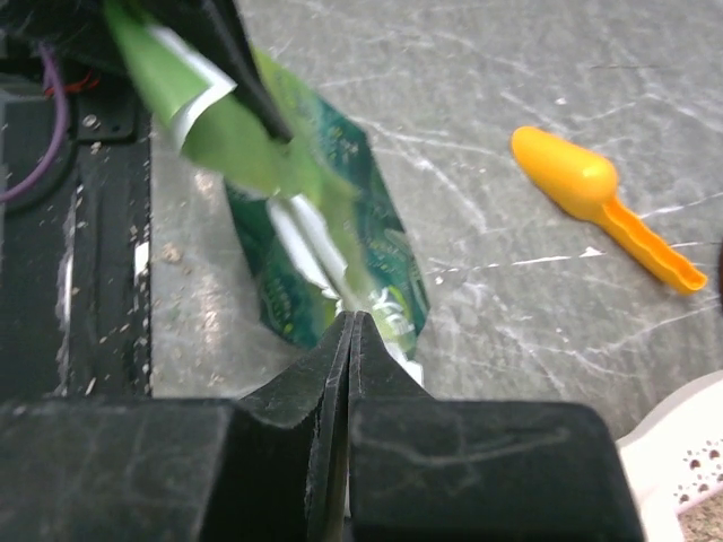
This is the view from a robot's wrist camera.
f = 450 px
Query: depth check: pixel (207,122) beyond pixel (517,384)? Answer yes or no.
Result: No
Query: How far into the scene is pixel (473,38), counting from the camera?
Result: The z-distance from the camera to pixel (473,38) is 50.3 cm.
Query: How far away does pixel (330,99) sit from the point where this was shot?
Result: Along the camera's viewing axis, pixel (330,99) is 45.7 cm out.
